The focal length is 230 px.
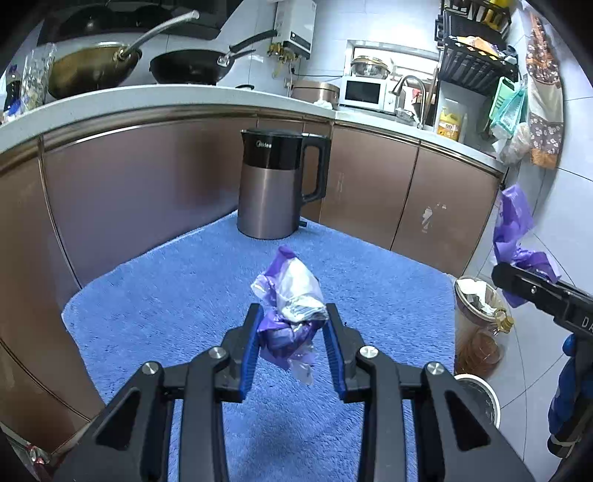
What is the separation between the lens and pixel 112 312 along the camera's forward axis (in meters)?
0.262

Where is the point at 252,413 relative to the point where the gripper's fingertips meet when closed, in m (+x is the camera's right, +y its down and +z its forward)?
(-0.044, 0.138, 0.061)

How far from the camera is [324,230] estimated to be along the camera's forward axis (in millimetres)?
569

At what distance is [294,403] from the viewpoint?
0.682ft

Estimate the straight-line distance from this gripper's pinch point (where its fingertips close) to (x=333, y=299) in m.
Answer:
0.242

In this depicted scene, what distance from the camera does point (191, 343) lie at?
25.7cm

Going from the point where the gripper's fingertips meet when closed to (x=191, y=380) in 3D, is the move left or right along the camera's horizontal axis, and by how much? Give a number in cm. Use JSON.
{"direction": "left", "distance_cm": 3.3}

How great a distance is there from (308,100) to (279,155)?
108.3cm

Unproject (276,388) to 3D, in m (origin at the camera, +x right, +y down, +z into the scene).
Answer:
(-0.020, 0.156, 0.224)

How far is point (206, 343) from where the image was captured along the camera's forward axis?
0.858 ft

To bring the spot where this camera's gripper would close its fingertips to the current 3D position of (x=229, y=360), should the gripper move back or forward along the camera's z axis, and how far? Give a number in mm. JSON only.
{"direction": "back", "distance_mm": 56}

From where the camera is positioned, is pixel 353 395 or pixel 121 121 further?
pixel 121 121

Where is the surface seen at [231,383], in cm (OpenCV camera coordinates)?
(-2.1, 4.6, 6.6)

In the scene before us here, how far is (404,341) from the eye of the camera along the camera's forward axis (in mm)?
290

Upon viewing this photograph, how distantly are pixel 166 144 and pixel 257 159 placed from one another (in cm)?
19.1

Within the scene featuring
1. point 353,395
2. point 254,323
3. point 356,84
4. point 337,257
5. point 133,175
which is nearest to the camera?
point 353,395

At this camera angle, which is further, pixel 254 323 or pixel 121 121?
pixel 121 121

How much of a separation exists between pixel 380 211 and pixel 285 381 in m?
1.009

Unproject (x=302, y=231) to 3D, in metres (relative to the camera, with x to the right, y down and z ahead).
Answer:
(0.020, -0.046, 0.553)

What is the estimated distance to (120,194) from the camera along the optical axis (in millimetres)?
317

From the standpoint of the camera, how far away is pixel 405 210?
1.000 metres

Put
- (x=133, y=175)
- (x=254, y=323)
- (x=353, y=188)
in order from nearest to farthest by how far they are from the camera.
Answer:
(x=254, y=323), (x=133, y=175), (x=353, y=188)

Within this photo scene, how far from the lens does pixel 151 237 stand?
416 millimetres

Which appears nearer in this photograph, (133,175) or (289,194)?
(133,175)

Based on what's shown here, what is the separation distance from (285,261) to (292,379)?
18.2 cm

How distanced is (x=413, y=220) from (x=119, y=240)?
1138mm

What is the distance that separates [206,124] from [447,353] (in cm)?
63.5
